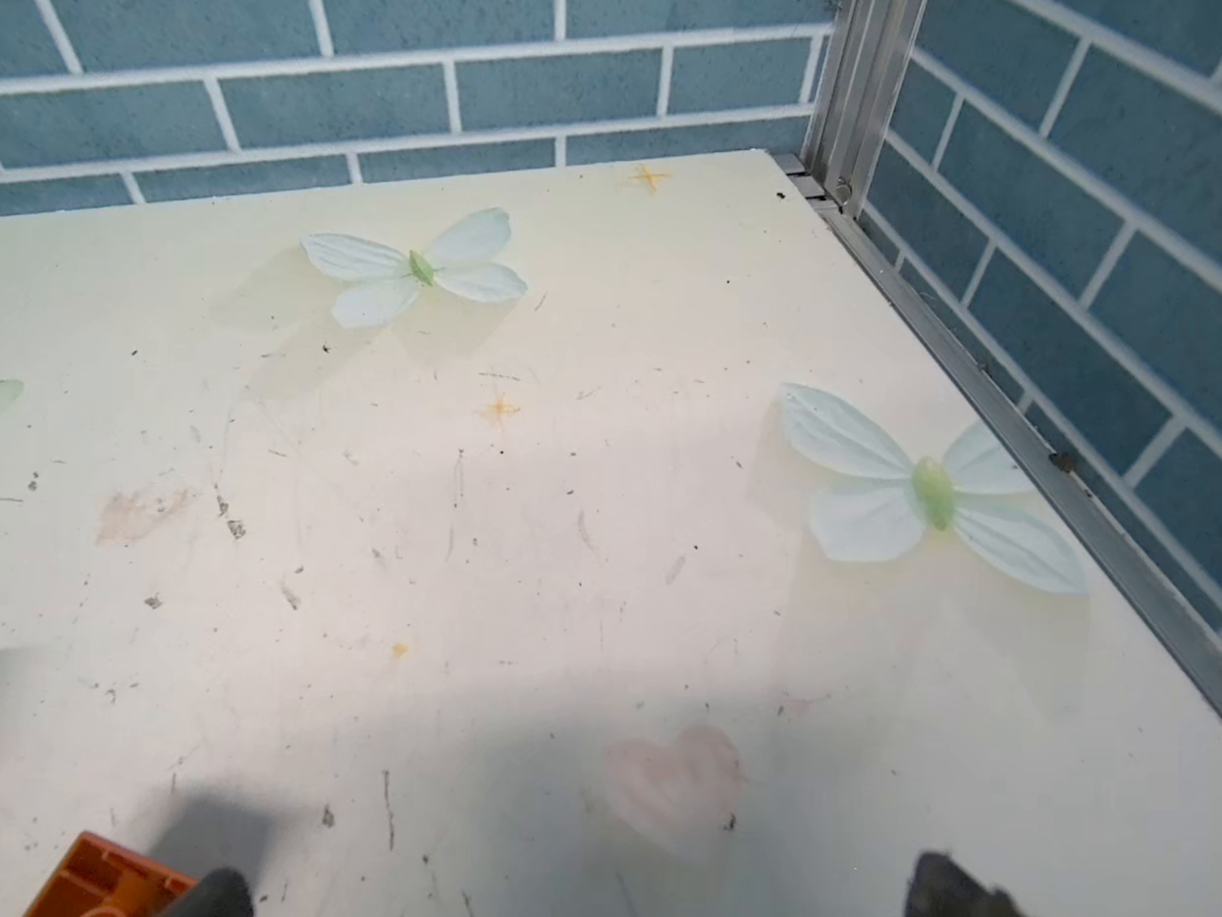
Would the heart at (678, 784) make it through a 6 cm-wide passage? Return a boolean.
True
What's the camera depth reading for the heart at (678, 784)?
About 17.5 cm
